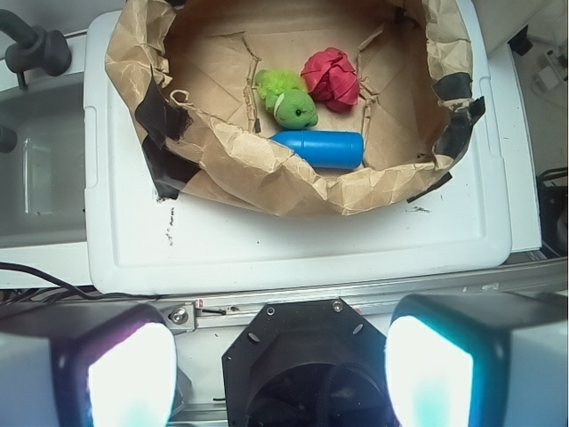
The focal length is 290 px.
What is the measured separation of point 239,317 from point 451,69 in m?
0.263

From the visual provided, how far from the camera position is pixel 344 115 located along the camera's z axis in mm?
280

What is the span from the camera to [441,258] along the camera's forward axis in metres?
0.278

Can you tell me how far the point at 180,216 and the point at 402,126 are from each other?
0.757ft

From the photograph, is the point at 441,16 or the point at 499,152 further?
the point at 499,152

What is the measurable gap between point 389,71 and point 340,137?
9.5 cm

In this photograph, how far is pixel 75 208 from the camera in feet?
0.972

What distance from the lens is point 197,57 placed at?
0.280m

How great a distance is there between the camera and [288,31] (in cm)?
28.3

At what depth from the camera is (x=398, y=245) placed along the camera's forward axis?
0.280 m

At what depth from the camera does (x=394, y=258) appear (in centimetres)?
27.8

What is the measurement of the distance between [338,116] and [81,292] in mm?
308

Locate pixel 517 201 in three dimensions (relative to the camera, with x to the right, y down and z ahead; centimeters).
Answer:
(25.6, -1.7, 28.5)

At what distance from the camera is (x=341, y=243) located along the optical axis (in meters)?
0.280

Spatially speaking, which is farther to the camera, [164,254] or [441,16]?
[164,254]

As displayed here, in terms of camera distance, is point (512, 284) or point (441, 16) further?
point (512, 284)

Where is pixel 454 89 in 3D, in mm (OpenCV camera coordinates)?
(124, -86, 188)

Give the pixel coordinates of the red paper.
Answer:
(332,76)

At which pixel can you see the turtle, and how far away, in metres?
(288,97), 0.242 metres
